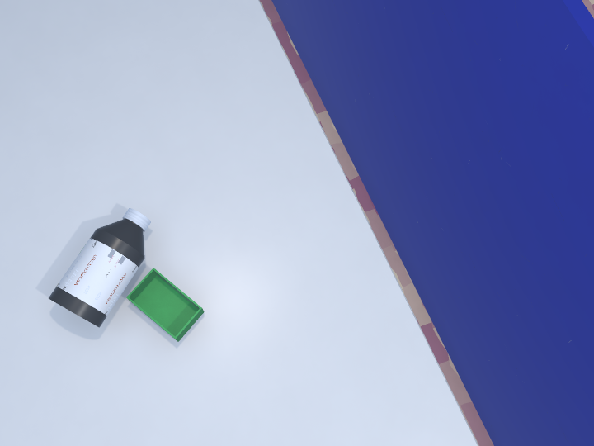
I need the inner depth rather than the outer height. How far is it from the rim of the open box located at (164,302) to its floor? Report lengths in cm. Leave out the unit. 2.5
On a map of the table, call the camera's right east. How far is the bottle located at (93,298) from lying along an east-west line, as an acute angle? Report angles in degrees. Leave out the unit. 62
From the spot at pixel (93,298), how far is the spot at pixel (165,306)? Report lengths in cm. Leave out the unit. 8.8
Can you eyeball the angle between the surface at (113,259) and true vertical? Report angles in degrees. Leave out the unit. 66
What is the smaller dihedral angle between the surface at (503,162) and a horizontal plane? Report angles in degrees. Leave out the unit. 90
